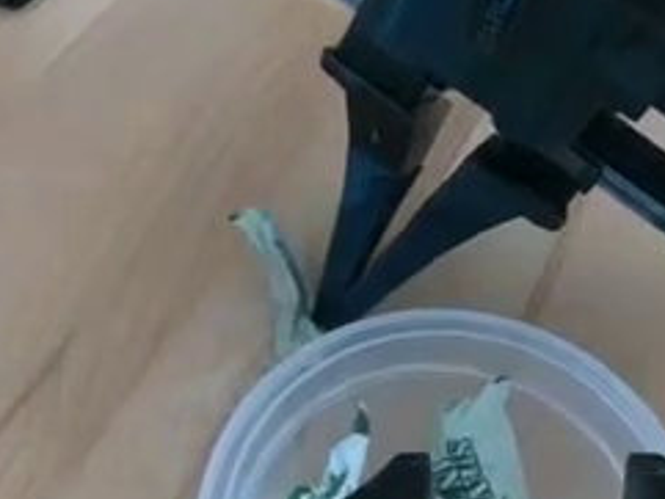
If you measured from the camera, would the spot at pixel column 324, row 274 or the spot at pixel column 155, row 111 be closer?
A. the spot at pixel column 155, row 111
B. the spot at pixel column 324, row 274
Answer: B
Determine whether the spot at pixel column 649, row 210 is positioned at a distance of less than 0.1 m from the camera.
A. Yes
B. No
Answer: B
Find the depth of the spot at pixel column 219, row 9.
A. 0.204 m
B. 0.121 m
C. 0.072 m
D. 0.344 m
Answer: D
From where the camera sits, does the spot at pixel column 53, row 232 lie nearer than the spot at pixel column 624, row 141?
A. Yes
B. No
Answer: B
